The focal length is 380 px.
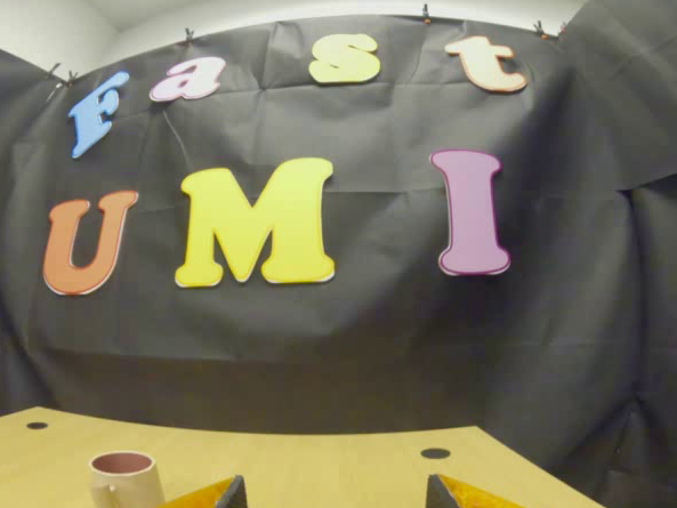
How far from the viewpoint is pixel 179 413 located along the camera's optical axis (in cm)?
65.5

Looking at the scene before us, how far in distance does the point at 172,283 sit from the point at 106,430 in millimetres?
398

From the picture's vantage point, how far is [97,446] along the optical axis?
0.477 m

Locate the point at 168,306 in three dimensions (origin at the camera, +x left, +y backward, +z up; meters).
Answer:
(0.365, -0.721, -0.114)

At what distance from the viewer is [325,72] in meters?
0.914

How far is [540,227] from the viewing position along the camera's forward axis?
2.311ft

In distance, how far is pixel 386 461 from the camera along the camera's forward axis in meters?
0.490

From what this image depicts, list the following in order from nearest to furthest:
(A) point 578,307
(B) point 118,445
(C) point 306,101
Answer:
(B) point 118,445
(A) point 578,307
(C) point 306,101

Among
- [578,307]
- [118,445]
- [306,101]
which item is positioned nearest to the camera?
[118,445]

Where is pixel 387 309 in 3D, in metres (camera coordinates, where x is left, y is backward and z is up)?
(-0.093, -0.681, -0.118)

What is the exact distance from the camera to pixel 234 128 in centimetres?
87.3

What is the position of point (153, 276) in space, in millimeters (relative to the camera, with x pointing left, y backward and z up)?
(414, -750, -42)

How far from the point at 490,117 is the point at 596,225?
384mm

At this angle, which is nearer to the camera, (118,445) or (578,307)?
(118,445)

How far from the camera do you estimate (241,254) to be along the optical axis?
2.462 feet

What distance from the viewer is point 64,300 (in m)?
0.746

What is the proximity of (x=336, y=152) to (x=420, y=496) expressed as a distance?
2.527ft

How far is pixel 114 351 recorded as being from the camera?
691 millimetres

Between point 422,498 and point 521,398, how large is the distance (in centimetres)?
37.4

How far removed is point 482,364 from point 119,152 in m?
1.126

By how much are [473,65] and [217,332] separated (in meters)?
1.022

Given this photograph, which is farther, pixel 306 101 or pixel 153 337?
pixel 306 101

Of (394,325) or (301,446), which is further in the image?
(394,325)
